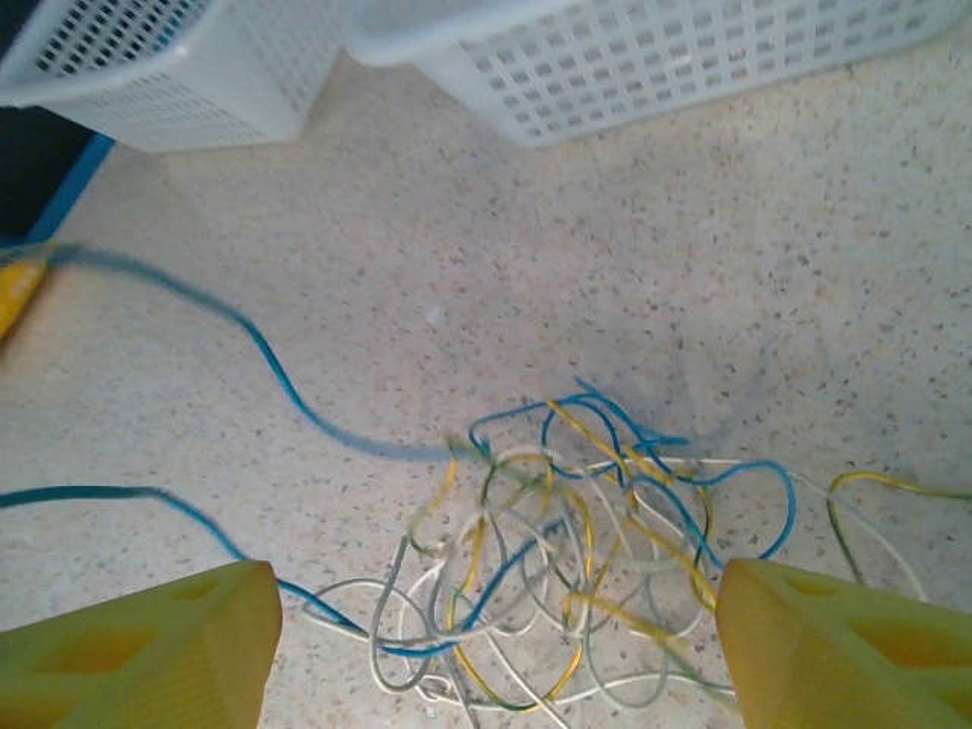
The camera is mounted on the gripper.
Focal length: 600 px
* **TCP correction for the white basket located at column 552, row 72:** right by 24 mm; up by 75 mm
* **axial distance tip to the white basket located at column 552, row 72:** 205 mm
